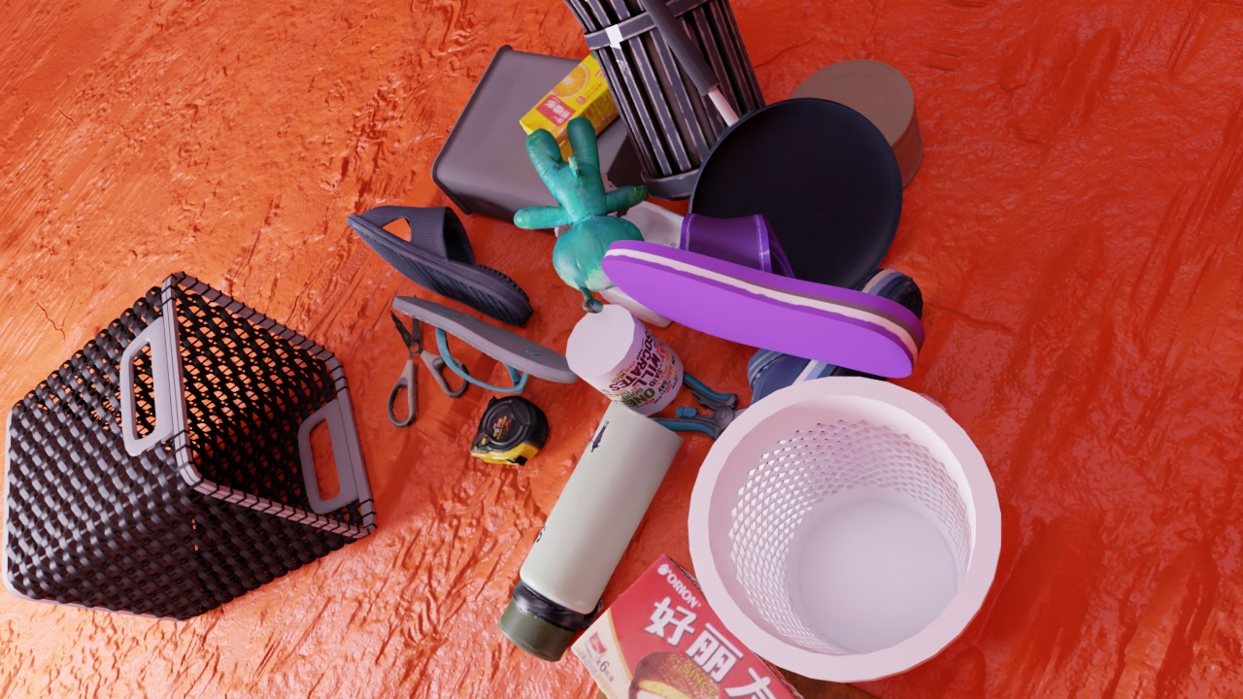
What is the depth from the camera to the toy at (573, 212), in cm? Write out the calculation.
Edge pixels: (579, 117), (595, 312)
Physical span across the line of sight ≈ 18.1 cm
Apparent span = √((595 - 579)² + (312 - 117)²) = 196 px
Focal length ≈ 890 px
Distance = focal length × physical span / apparent span = 890 × 18.1 / 196 = 82.2 cm
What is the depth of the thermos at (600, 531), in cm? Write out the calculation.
Edge pixels: (645, 416), (528, 653)
Physical span across the line of sight ≈ 23.9 cm
Apparent span = √((645 - 528)² + (653 - 416)²) = 264 px
Distance = focal length × physical span / apparent span = 890 × 23.9 / 264 = 80.6 cm
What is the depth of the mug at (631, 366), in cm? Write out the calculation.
Edge pixels: (576, 322), (674, 399)
Physical span across the line of sight ≈ 11.8 cm
Apparent span = √((674 - 576)² + (399 - 322)²) = 125 px
Distance = focal length × physical span / apparent span = 890 × 11.8 / 125 = 84.0 cm
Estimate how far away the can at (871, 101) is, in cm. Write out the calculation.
Edge pixels: (801, 83), (917, 172)
Physical span across the line of sight ≈ 14.4 cm
Apparent span = √((917 - 801)² + (172 - 83)²) = 146 px
Distance = focal length × physical span / apparent span = 890 × 14.4 / 146 = 87.8 cm
